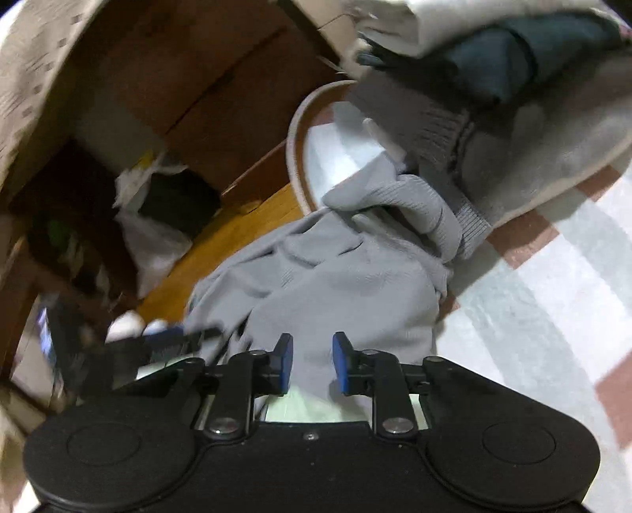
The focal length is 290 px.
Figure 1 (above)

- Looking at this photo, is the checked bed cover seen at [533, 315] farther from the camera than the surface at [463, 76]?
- Yes
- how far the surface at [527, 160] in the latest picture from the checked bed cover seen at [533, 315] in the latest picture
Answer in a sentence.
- Measured in 3D, the distance from the surface at [527, 160] in the latest picture to the checked bed cover seen at [533, 315] in the latest picture is 13.7 cm.
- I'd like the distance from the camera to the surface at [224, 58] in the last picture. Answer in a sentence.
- The surface at [224, 58] in the last picture lies at roughly 41.8 cm from the camera.
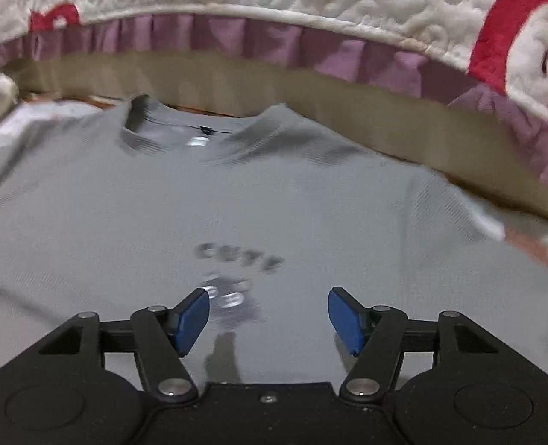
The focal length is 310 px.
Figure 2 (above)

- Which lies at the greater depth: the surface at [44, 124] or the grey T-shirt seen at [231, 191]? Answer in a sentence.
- For the surface at [44, 124] versus the grey T-shirt seen at [231, 191], the deeper object is the surface at [44, 124].
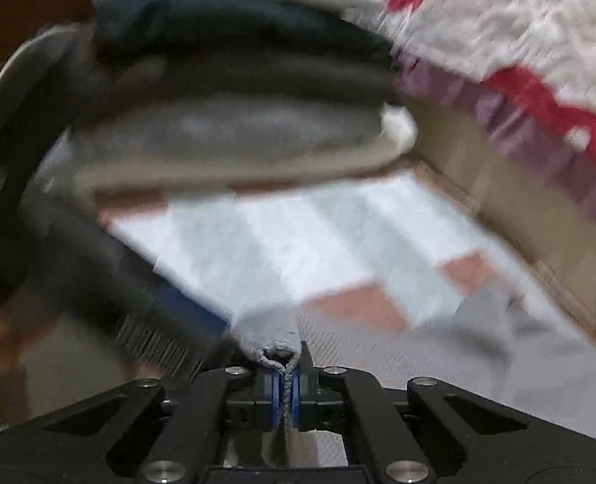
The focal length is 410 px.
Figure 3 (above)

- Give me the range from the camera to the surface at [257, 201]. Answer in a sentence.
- Along the camera's viewing axis, the surface at [257, 201] is 40.0 cm out.
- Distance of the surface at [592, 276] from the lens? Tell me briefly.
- The surface at [592, 276] is at a depth of 31.2 cm.
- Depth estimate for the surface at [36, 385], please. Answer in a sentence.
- The surface at [36, 385] appears at a camera distance of 21.3 cm.
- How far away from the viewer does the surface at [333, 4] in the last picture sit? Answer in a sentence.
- Relative to the camera, the surface at [333, 4] in the last picture sits at a depth of 34.0 cm.
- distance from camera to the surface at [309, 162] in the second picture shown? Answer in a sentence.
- From the lens, the surface at [309, 162] in the second picture shown is about 29.5 cm away.
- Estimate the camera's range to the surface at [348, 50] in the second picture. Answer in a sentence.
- The z-distance from the camera to the surface at [348, 50] in the second picture is 25.4 cm.
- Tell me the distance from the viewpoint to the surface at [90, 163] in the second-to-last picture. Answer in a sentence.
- The distance from the camera to the surface at [90, 163] in the second-to-last picture comes out to 29.5 cm.
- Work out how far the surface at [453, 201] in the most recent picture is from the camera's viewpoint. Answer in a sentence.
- From where the picture was taken, the surface at [453, 201] in the most recent picture is about 45.0 cm away.
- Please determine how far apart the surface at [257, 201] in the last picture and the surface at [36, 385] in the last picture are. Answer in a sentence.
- The direct distance between the surface at [257, 201] in the last picture and the surface at [36, 385] in the last picture works out to 26.0 cm.
